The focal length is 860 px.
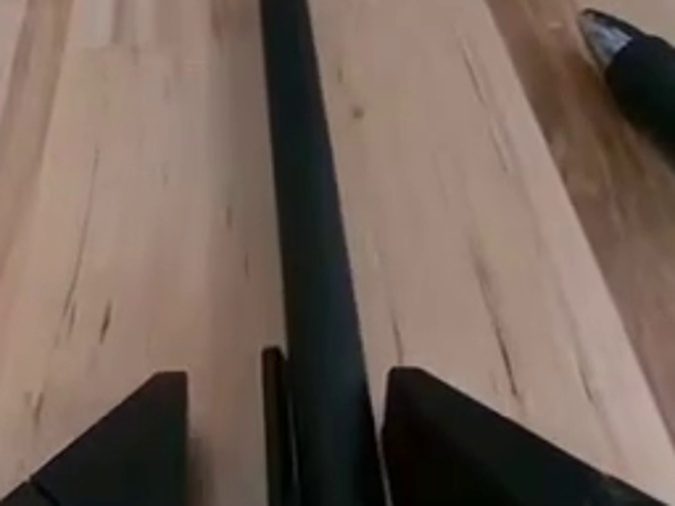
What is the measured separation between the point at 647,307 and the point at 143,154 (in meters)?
0.085

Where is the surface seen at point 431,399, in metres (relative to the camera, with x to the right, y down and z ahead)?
(0.010, 0.016, 0.096)

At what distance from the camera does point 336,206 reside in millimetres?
132

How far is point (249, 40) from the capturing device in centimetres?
17.2

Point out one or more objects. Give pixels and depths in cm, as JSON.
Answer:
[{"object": "black pen", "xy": [317, 336], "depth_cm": 11.4}]

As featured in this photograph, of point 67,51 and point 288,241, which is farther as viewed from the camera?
point 67,51

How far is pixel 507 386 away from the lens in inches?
4.72

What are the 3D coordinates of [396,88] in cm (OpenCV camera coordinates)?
(1.1, -3.1, 16.3)

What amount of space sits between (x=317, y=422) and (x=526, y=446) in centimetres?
3.0

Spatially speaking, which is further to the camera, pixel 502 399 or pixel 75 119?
pixel 75 119

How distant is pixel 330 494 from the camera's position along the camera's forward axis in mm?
100

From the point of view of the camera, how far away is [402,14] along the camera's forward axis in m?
0.178

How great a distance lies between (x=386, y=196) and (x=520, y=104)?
0.034m

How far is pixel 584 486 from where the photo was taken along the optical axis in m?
0.075

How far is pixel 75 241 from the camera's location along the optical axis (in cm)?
13.7

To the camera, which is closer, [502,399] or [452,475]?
[452,475]

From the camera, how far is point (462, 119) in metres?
0.156

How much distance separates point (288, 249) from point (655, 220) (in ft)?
0.190
